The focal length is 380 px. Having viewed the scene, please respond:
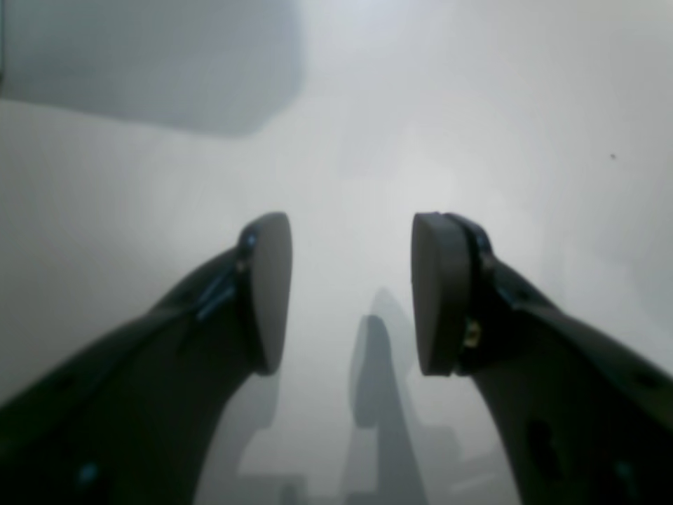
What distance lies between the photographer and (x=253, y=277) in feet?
0.295

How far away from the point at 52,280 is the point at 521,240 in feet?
0.791

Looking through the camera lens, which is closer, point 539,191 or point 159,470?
point 159,470

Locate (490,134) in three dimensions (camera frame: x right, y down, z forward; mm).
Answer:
(78, -59, 187)

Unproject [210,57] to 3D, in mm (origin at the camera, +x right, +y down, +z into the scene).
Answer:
(-71, -111, 223)

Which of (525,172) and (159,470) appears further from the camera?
(525,172)

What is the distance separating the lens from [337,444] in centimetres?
17.0

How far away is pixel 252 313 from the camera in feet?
0.294

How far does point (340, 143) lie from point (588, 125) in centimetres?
12.4

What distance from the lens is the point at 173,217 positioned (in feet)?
0.678

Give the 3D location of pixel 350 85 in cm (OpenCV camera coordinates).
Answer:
(0.8, -9.0, 20.6)

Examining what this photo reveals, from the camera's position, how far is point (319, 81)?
0.209m

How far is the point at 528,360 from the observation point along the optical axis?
0.232 feet

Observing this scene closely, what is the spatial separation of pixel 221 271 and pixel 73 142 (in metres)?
0.194

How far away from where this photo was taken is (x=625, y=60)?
18.4 cm

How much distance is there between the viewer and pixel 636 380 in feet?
0.171

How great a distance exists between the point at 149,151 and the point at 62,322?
101 millimetres

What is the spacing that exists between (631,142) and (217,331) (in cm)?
20.4

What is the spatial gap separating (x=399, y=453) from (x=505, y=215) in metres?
0.120

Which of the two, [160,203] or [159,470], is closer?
[159,470]

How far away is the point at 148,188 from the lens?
21.3 centimetres
